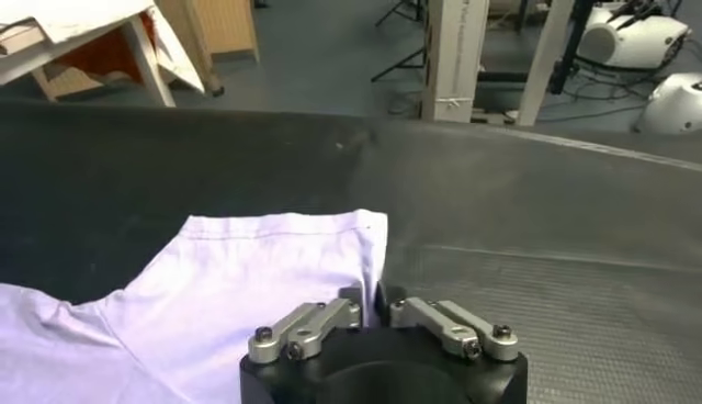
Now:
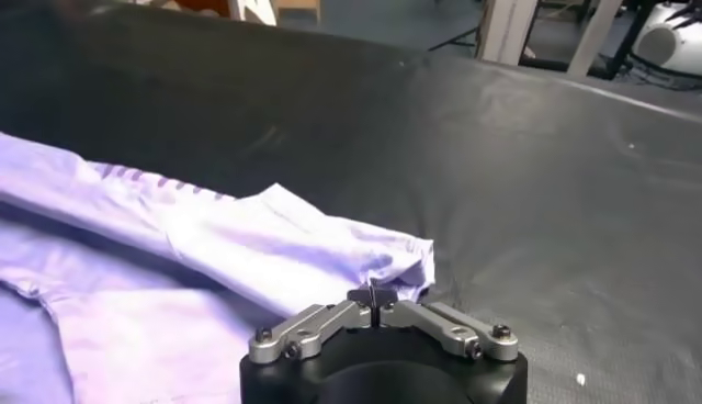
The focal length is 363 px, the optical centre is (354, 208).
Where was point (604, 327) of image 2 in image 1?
out of view
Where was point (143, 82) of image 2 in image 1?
out of view
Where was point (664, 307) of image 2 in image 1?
out of view
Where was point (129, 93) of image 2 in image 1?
out of view
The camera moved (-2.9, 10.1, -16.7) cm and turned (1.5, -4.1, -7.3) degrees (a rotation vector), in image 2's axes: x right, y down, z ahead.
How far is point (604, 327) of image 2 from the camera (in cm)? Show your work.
In image 1: out of view, so can't triangulate
Estimated depth ≈ 25.3 cm
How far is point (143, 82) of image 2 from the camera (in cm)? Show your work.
In image 1: out of view, so can't triangulate
Estimated depth ≈ 53.0 cm
